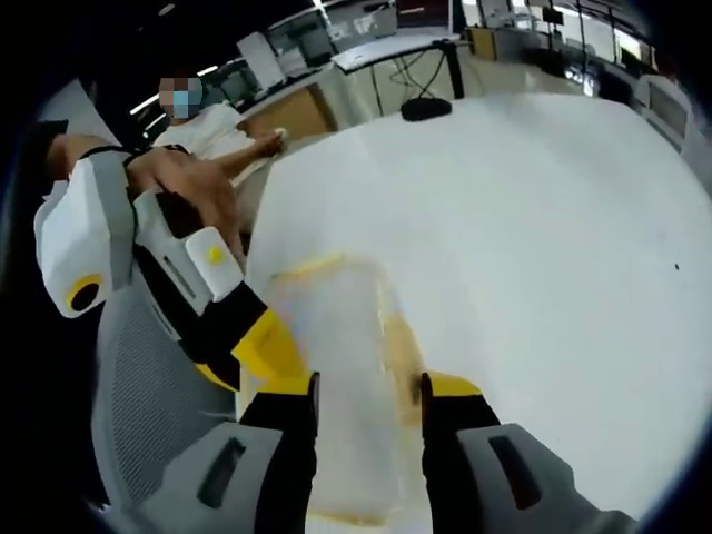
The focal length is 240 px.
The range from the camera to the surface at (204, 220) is 100 mm.
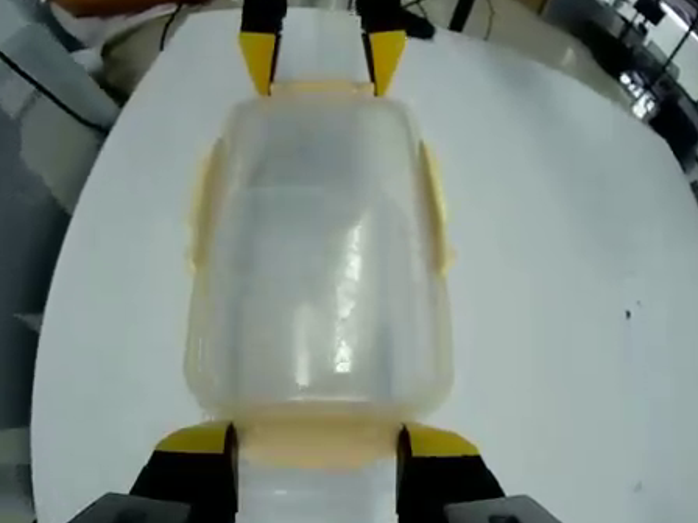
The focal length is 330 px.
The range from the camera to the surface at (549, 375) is 231 mm.
